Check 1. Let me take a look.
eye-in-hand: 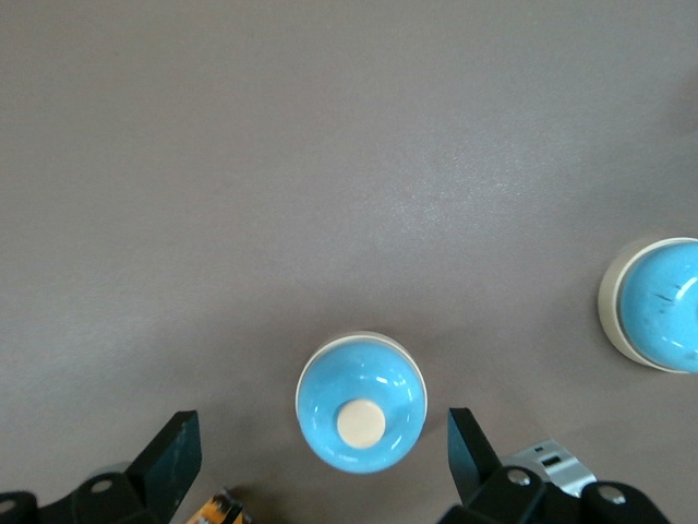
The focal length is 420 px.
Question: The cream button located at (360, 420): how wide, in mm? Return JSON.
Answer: {"value_mm": 20}

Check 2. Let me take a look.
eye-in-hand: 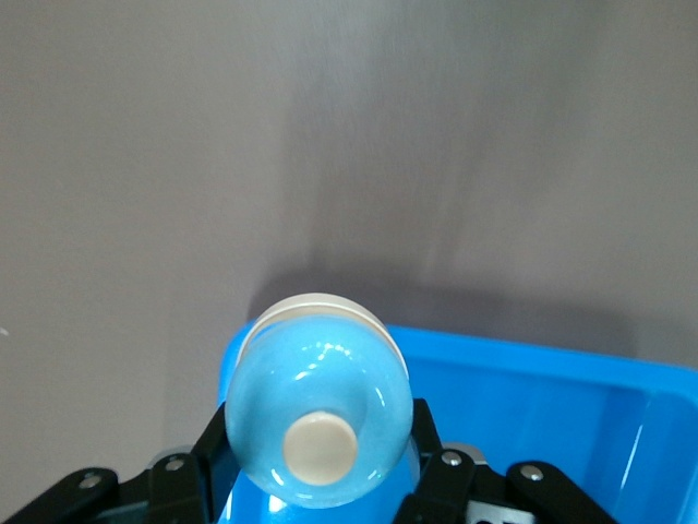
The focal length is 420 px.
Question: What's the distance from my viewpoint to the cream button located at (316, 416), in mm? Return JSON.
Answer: {"value_mm": 114}

